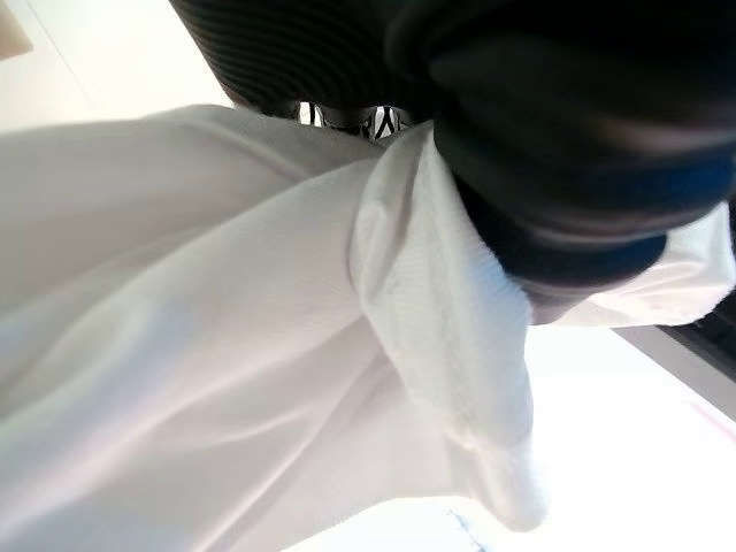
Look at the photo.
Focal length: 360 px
Prompt: Could you check if the spot at pixel (383, 504) is closer to the camera than 7.3 in? Format: JSON
Response: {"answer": true}

Prompt: Estimate how far from the lens the spot at pixel (439, 204) is. Report lengths in inches. Format: JSON
Response: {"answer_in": 2.7}

Prompt: Depth reading at the spot at pixel (246, 32), in inches? Format: JSON
Response: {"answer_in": 2.5}

Prompt: What's the camera's distance to the spot at pixel (419, 114), in inches? Format: JSON
Response: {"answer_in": 3.2}

